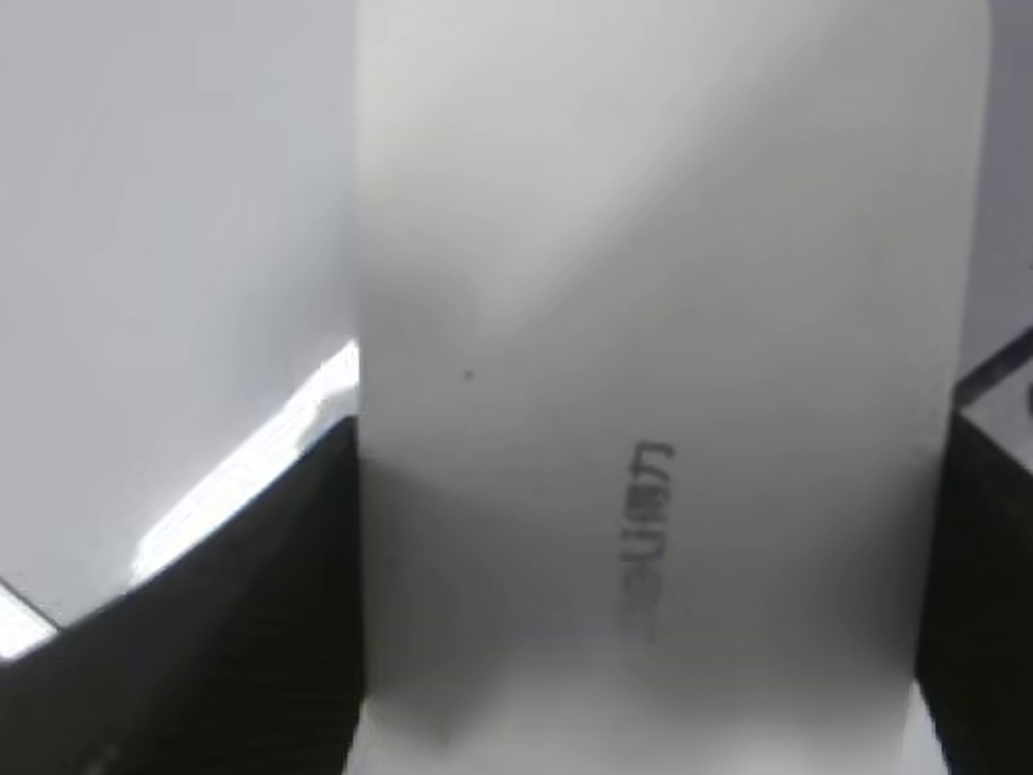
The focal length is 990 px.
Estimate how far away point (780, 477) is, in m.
0.098
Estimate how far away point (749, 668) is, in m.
0.103
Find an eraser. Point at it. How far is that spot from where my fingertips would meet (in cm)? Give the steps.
Where the fingertips would meet: pixel (640, 474), depth: about 12.1 cm
Eraser: pixel (656, 323), depth: about 9.5 cm
Forward = object depth - fingertip depth = 9.5 - 12.1 = -2.6 cm
Right of the fingertips: about 0.2 cm
Down from the fingertips: about -2.0 cm
Total distance = sqrt(forward^2 + right^2 + down^2) = sqrt((-2.6)^2 + 0.2^2 + (-2.0)^2) = 3.3 cm
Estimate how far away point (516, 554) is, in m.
0.100
